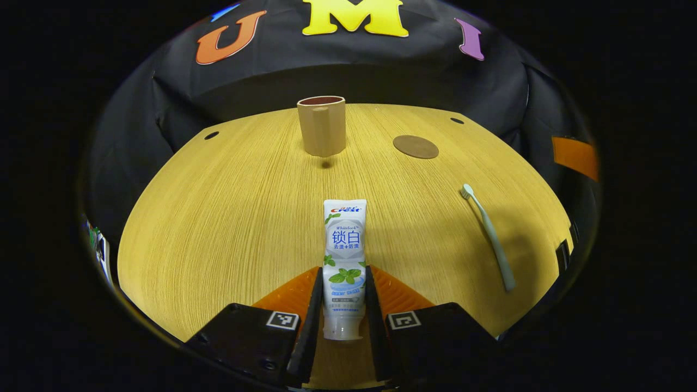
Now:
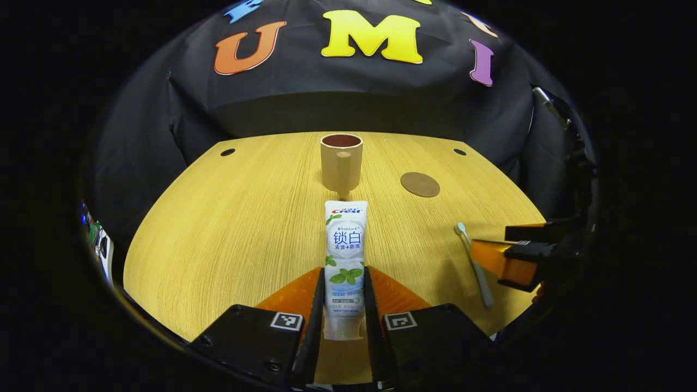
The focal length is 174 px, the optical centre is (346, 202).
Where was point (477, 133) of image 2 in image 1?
[473, 104]
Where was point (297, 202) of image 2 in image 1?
[275, 170]
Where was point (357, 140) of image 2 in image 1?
[339, 99]
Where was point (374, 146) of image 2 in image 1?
[364, 114]
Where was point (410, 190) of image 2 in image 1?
[404, 151]
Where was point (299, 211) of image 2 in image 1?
[276, 179]
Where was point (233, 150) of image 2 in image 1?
[217, 133]
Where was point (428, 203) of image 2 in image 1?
[427, 164]
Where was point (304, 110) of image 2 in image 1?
[288, 86]
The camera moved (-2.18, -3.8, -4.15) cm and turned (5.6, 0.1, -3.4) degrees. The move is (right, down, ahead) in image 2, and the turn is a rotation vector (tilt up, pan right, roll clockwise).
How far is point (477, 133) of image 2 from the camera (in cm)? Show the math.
Same point in image 1: (473, 104)
Lens distortion: too large to triangulate
Estimated depth ≈ 56.9 cm
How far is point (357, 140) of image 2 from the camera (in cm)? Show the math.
Same point in image 1: (339, 99)
Lens distortion: too large to triangulate
Estimated depth ≈ 29.9 cm
